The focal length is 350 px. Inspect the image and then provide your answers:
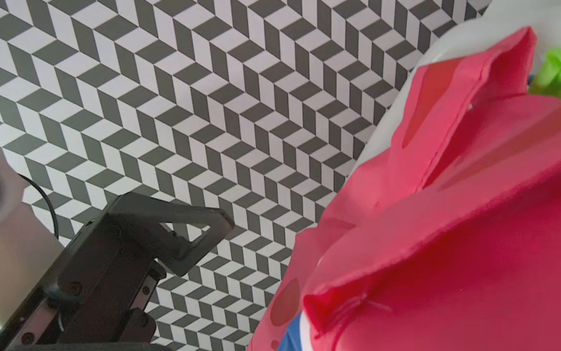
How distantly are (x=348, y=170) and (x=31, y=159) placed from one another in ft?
1.343

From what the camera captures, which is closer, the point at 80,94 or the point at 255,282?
the point at 80,94

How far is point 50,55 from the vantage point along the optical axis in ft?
1.261

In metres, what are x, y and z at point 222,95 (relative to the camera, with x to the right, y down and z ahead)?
(-0.071, -0.092, 0.437)

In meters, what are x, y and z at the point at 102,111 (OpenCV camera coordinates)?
(-0.209, -0.069, 0.413)

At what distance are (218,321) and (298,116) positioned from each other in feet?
1.132

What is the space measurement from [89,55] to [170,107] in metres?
0.097

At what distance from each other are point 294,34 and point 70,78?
0.858ft

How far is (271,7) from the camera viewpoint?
410 mm

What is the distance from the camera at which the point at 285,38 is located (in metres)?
0.426

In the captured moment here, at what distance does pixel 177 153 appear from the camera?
17.72 inches

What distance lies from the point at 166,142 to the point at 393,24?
1.056ft

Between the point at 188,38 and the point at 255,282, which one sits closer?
the point at 188,38

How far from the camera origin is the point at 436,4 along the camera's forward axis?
45.0cm

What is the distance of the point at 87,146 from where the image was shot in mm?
425

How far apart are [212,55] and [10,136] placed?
9.71 inches

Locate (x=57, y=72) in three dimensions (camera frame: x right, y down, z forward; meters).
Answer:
(-0.246, -0.105, 0.392)

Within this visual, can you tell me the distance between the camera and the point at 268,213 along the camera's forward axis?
0.516 meters

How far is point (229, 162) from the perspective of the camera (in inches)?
18.58

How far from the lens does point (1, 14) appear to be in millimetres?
362
